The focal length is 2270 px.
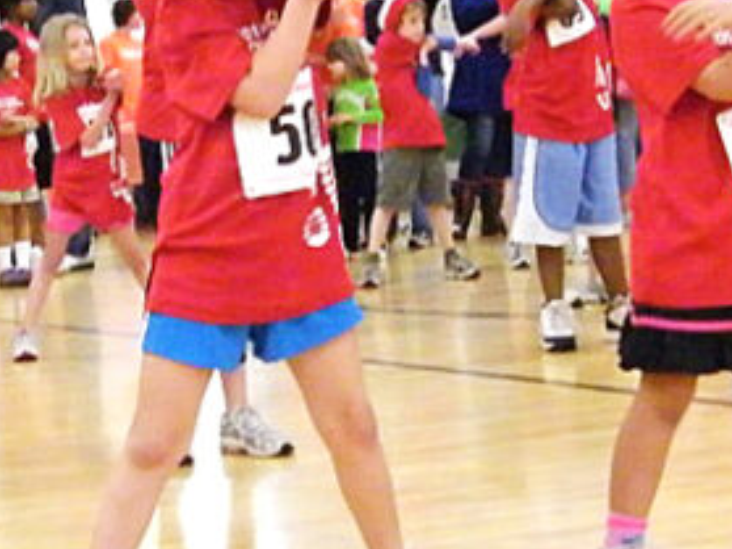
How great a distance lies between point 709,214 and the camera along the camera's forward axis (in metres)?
4.24

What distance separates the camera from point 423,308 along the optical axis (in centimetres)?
1051

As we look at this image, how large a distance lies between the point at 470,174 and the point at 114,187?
261 inches

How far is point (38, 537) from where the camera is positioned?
17.5ft

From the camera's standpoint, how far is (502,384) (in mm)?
7688

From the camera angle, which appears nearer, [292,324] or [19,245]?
[292,324]

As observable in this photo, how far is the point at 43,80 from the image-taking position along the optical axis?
10.2 m

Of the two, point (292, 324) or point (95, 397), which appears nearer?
point (292, 324)

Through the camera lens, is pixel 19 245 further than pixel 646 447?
Yes

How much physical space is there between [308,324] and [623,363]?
623 mm

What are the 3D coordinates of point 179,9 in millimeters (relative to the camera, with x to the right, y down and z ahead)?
(-321, -458, 3903)

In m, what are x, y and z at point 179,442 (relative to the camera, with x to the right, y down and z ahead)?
(-0.32, 0.29, 3.95)

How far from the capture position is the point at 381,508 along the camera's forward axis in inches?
164

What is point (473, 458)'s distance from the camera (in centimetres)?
617

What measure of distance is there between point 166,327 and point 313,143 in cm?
41

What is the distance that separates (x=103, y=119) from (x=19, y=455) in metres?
2.13

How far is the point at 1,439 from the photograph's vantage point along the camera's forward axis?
695cm

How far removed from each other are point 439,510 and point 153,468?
5.23ft

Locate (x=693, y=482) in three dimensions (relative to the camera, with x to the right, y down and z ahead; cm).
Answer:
(79, 50, 562)

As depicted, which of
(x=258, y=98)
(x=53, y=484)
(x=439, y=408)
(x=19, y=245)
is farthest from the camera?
(x=19, y=245)

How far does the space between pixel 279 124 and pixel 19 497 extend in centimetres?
225

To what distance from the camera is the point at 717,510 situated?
5.25 meters

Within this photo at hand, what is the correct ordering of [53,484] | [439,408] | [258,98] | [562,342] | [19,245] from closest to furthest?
1. [258,98]
2. [53,484]
3. [439,408]
4. [562,342]
5. [19,245]
